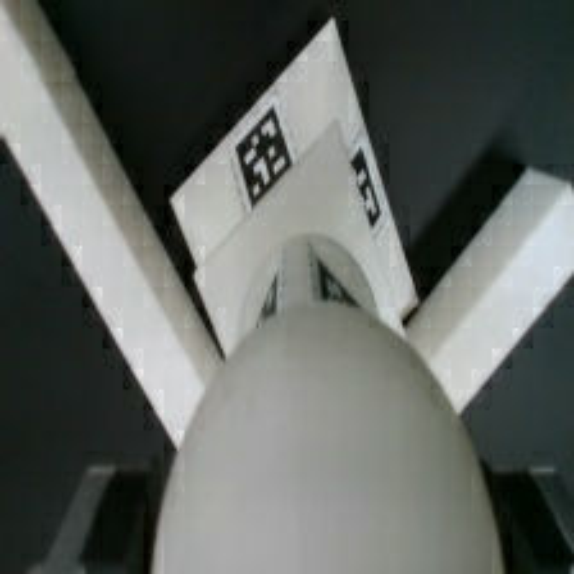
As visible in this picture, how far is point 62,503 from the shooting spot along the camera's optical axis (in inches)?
8.41

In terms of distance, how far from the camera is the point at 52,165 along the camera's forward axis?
15.6 centimetres

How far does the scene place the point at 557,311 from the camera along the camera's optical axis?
20.8 cm

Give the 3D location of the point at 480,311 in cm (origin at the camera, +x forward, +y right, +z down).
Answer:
(17.3, 8.1, 0.7)

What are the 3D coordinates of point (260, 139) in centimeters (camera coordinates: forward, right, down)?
(18.1, -1.4, -3.6)

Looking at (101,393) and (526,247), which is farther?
(101,393)

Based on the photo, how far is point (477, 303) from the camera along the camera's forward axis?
173mm

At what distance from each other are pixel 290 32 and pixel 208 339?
0.293ft

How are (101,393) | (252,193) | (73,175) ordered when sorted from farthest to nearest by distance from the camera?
(101,393) → (252,193) → (73,175)

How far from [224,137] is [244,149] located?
0.012m

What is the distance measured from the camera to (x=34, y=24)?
162 mm

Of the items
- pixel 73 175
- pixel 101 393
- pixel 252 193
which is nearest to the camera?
pixel 73 175

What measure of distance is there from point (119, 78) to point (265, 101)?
0.066m

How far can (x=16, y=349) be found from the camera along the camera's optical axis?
20.0cm

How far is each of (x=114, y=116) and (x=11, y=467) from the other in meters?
0.118

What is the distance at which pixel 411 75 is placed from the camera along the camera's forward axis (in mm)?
186

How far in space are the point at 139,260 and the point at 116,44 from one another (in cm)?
5.7

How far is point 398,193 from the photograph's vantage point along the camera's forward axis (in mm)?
195

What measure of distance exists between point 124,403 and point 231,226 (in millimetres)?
79

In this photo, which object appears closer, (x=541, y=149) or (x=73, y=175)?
(x=73, y=175)

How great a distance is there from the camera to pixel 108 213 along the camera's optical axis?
0.160 meters

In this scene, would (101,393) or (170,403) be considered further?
(101,393)

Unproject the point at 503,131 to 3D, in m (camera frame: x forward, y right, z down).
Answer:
(0.192, 0.100, -0.040)
